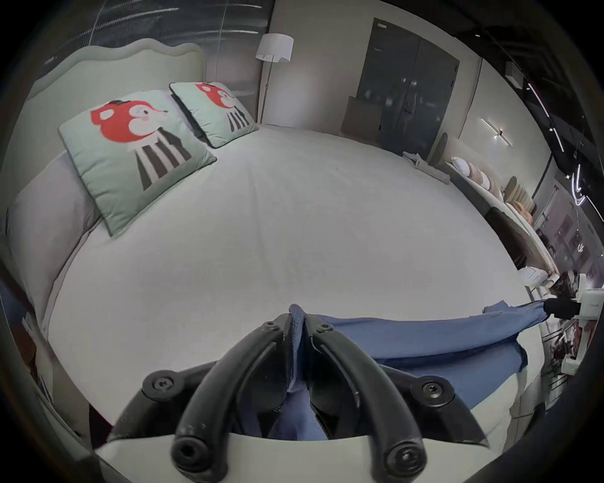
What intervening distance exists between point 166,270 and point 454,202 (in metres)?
1.111

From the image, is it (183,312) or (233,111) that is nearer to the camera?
(183,312)

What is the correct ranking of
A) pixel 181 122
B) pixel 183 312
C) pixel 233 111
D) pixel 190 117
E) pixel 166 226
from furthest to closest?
pixel 233 111
pixel 190 117
pixel 181 122
pixel 166 226
pixel 183 312

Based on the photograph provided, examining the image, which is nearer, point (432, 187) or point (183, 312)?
point (183, 312)

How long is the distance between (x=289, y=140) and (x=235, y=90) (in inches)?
57.34

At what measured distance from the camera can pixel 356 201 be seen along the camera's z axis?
461mm

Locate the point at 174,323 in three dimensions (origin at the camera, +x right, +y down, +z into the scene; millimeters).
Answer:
(-174, 112, 186)

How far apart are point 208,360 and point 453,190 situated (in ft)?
4.460

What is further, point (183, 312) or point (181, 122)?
point (181, 122)

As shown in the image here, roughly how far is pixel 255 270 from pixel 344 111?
267.8cm

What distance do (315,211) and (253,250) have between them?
173mm

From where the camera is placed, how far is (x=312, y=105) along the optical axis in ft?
6.659

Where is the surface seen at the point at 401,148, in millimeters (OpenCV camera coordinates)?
(1583, -1492, 2337)

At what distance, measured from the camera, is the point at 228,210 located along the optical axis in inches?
14.08

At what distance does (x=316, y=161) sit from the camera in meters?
0.621

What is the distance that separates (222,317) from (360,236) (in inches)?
11.49

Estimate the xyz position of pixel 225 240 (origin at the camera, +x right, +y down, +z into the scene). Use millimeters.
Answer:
(-137, -1, 299)

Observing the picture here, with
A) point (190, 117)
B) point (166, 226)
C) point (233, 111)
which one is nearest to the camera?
point (166, 226)

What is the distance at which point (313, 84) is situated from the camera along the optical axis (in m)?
1.814

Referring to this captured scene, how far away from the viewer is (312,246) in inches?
12.60

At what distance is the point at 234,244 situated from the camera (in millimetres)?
297

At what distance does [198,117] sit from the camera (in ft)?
1.793

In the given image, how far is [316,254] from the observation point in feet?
1.014
